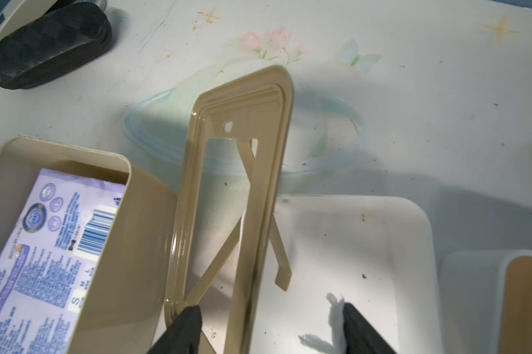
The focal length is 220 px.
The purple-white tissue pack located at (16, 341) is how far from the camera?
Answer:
148 mm.
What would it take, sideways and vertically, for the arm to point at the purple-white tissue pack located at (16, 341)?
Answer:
Left by 167 mm, down by 65 mm.
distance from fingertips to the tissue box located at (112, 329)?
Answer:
125 mm.
